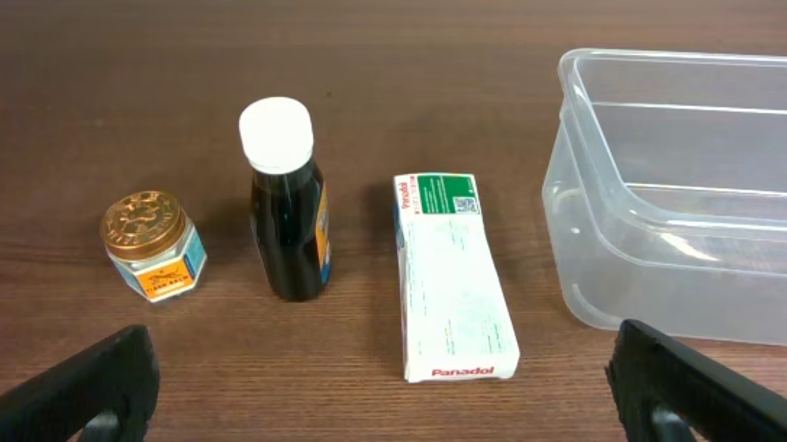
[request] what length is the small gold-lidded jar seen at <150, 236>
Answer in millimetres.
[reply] 58
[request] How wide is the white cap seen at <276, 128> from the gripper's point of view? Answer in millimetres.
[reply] 29
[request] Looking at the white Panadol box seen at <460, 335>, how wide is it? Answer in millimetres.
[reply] 49
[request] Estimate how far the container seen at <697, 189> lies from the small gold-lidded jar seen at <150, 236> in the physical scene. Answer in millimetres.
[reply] 347
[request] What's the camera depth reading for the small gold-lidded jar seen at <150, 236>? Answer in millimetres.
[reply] 229
